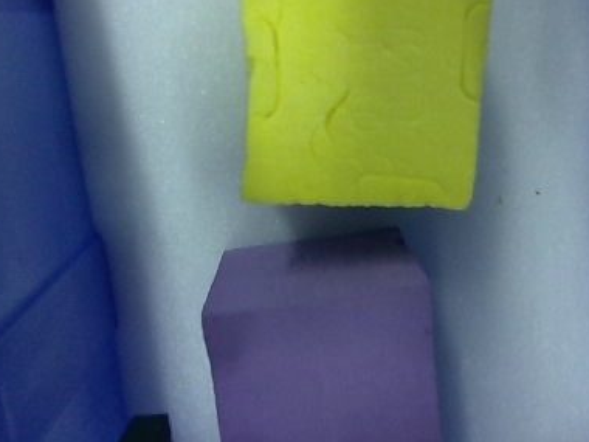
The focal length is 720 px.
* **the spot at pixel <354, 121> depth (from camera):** 16.9 centimetres
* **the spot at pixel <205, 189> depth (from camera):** 23.8 centimetres
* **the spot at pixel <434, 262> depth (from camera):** 24.3 centimetres
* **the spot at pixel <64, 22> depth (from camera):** 22.3 centimetres
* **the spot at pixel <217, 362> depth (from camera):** 18.5 centimetres
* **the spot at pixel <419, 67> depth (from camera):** 16.5 centimetres
